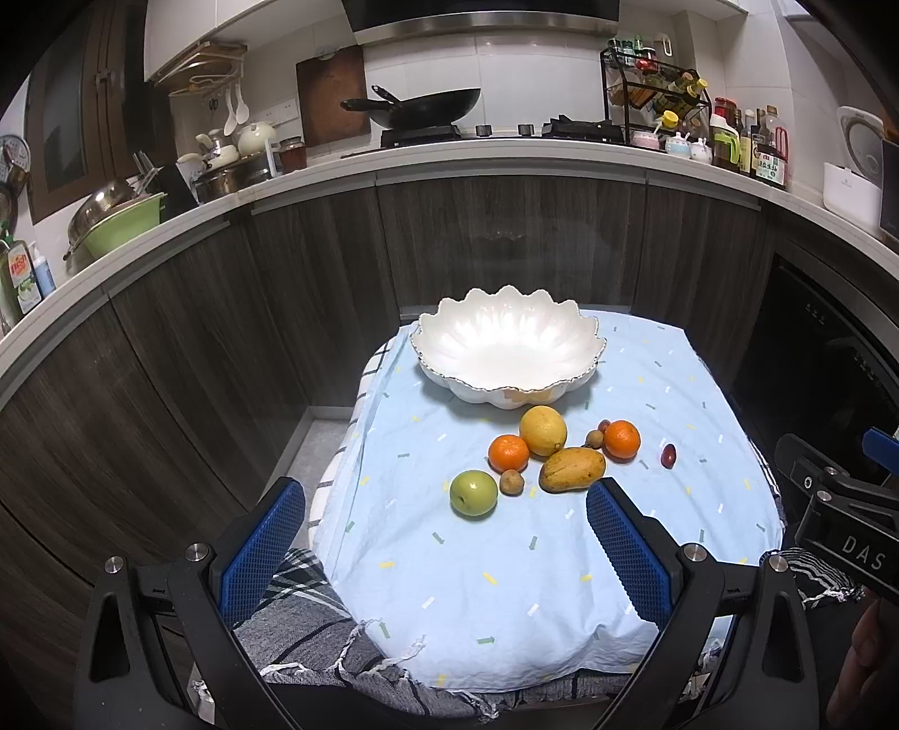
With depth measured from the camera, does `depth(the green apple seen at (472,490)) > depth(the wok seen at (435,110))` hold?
no

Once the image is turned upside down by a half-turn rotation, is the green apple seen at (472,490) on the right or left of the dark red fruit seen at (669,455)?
right

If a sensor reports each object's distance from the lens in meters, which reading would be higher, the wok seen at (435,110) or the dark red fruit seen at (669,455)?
the wok

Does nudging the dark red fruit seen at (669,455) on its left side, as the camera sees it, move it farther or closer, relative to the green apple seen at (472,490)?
farther

